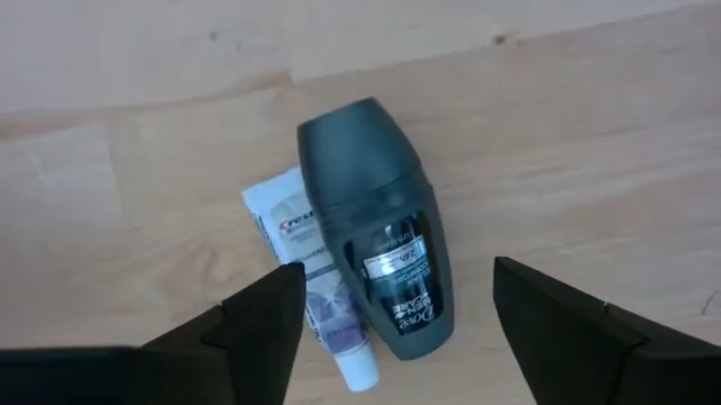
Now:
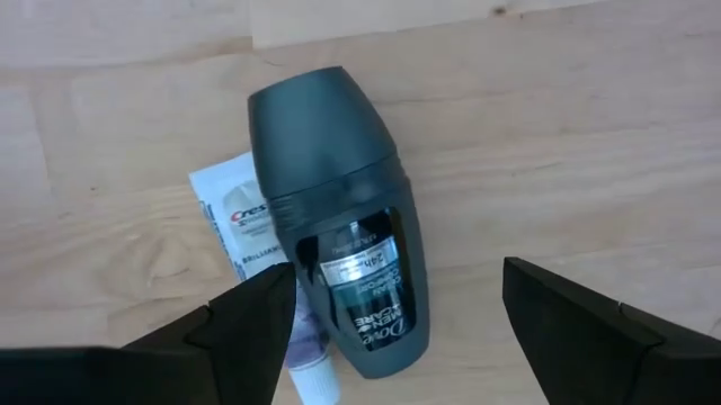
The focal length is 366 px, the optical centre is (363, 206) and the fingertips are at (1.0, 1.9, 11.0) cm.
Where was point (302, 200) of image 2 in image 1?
[346, 209]
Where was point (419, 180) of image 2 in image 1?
[440, 185]
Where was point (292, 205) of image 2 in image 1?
[337, 213]
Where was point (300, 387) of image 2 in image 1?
[344, 371]
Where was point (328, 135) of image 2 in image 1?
[365, 155]
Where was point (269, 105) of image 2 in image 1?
[316, 133]
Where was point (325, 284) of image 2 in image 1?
[367, 277]
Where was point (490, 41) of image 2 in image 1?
[494, 65]
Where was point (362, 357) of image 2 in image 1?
[397, 340]
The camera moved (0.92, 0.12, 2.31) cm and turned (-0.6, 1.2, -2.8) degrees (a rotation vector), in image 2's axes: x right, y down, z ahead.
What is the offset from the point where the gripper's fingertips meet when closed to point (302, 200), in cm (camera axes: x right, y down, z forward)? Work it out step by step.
Match in image 1: (346, 209)
Lens distortion: small
Without the rotation = (346, 209) rotated by (0.6, -1.2, 2.8) degrees = (338, 204)
Disparity in x = 338 − 302 = 36 px
Pixels from centre = 338 − 363 = -25 px
Depth = (focal length × move right − pixels from centre × move ahead) / disparity = (366 × 0.92 − (-25) × 2.31) / 36 = (336.72 − (-57.75)) / 36 = 394.47 / 36 = 11.0 cm
Right of the camera = (x − centre x) × depth / focal length = (302 − 363) × 11.0 / 366 = -1.8 cm
Down from the camera = (y − centre y) × depth / focal length = (200 − 206) × 11.0 / 366 = -0.2 cm
Offset = (right, down, depth) − fingertips = (-1.8, -0.2, 11.0) − (1.0, 1.9, 11.0) = (-2.8, -2.1, 0.0) cm
Would closing now pinch that exact spot? no
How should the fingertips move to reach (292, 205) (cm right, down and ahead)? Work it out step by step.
Match in image 1: (337, 213)
Lens distortion: small
Without the rotation = (337, 213) rotated by (0.6, -1.2, 2.8) degrees = (329, 208)
Disparity in x = 329 − 292 = 37 px
Pixels from centre = 329 − 363 = -34 px
Depth = (focal length × move right − pixels from centre × move ahead) / disparity = (366 × 0.92 − (-34) × 2.31) / 37 = (336.72 − (-78.54)) / 37 = 415.26 / 37 = 11.2 cm
Right of the camera = (x − centre x) × depth / focal length = (292 − 363) × 11.2 / 366 = -2.2 cm
Down from the camera = (y − centre y) × depth / focal length = (205 − 206) × 11.2 / 366 = 0.0 cm
Offset = (right, down, depth) − fingertips = (-2.2, 0.0, 11.2) − (1.0, 1.9, 11.0) = (-3.2, -1.9, 0.2) cm
Would closing now pinch that exact spot? maybe
